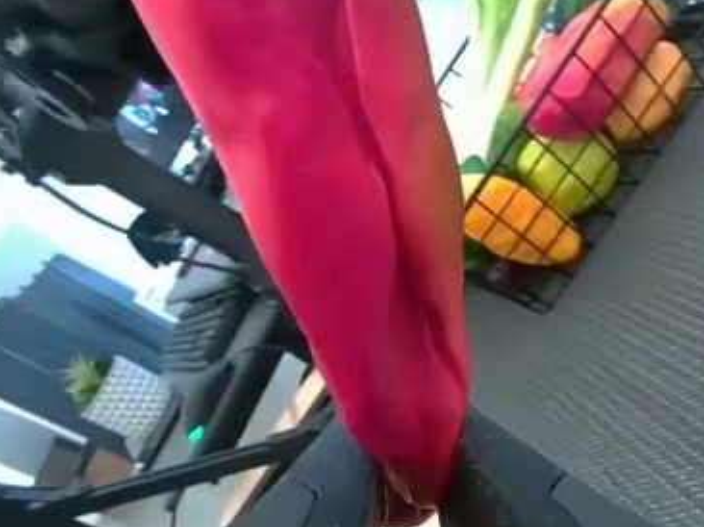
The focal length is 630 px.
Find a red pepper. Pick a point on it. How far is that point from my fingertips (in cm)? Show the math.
Where the fingertips would meet: at (413, 418), depth ~ 10.9 cm
Red pepper: at (287, 37), depth ~ 6.6 cm
Forward = object depth - fingertip depth = 6.6 - 10.9 = -4.3 cm
Right of the fingertips ~ -1.7 cm
Down from the fingertips ~ -4.8 cm
Straight-line distance = sqrt(forward**2 + right**2 + down**2) = sqrt((-4.3)**2 + (-1.7)**2 + (-4.8)**2) = 6.7 cm
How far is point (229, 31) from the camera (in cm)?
6.5
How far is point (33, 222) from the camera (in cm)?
452.1
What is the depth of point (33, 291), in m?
4.46
